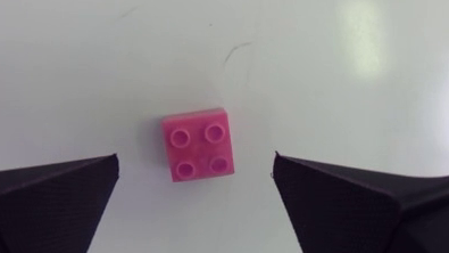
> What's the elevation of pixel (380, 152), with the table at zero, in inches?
0.0 inches
